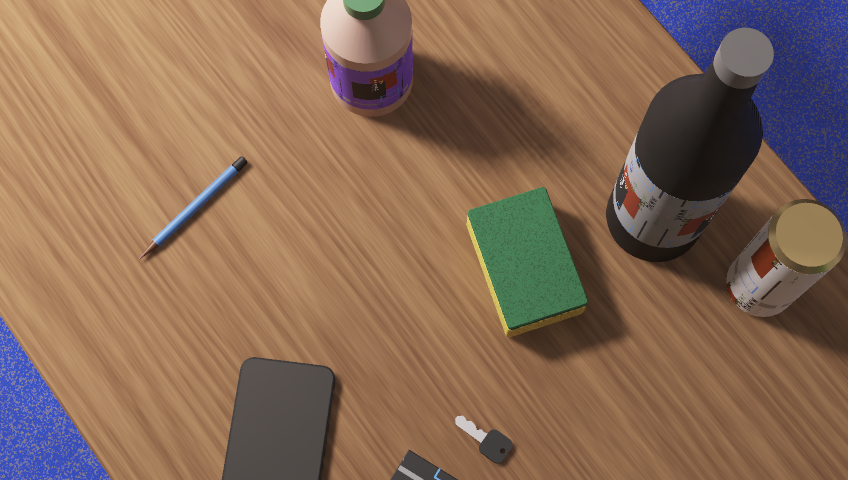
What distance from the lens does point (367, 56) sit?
0.930 m

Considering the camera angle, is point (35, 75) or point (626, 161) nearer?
point (626, 161)

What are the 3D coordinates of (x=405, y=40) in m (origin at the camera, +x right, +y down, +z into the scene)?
(-0.014, -0.146, 0.937)

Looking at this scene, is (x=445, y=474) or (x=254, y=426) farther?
(x=254, y=426)

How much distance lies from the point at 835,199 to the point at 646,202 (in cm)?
95.0

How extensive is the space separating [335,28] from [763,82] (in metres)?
1.026

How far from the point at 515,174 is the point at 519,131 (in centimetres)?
3.7

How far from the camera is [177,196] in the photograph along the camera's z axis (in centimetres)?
101.2

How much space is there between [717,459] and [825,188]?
0.896 meters

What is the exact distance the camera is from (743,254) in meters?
0.939

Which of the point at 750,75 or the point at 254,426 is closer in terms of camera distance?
the point at 750,75

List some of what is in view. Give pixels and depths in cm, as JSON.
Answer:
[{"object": "can", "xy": [786, 257], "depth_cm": 85.9}, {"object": "sponge", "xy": [526, 262], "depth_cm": 96.2}]

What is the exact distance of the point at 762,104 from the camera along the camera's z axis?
70.39 inches

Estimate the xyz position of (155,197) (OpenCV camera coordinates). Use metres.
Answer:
(-0.212, -0.034, 1.012)

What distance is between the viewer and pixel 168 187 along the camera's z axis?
3.327 ft

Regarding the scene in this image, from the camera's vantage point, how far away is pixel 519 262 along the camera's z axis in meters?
0.962

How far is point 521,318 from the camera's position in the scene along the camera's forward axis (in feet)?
3.117

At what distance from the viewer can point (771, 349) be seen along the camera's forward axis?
97.7 cm
